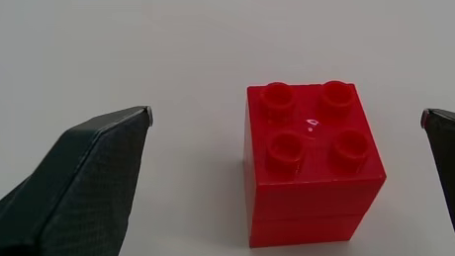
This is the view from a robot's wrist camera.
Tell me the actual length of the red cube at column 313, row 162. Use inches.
Roughly 1.9 in
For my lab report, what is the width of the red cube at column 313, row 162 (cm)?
Roughly 3.4 cm
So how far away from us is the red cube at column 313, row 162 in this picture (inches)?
Roughly 4.0 in
